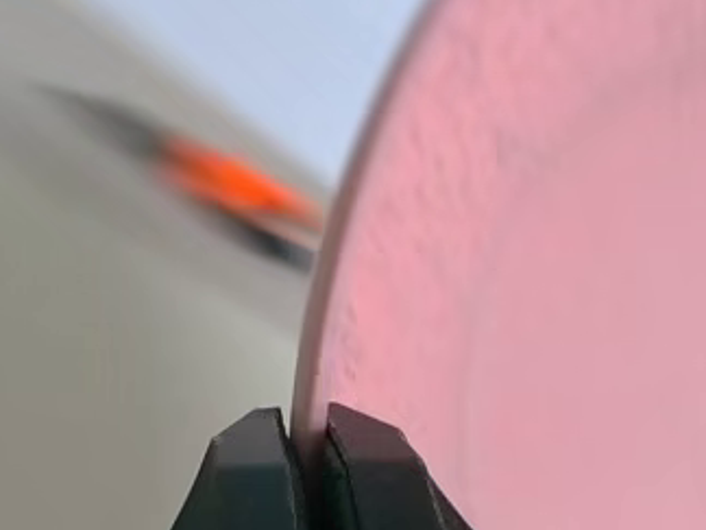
Determine whether the pink plate @ (654, 380) is positioned farther from the camera than the surface at (218, 55). (yes/no)
=> No.
What distance is the surface at (502, 31) from the camera at, in m?
=> Approx. 0.135 m.
How far back from the lens is the surface at (676, 524), in m?
=> Approx. 0.156 m.
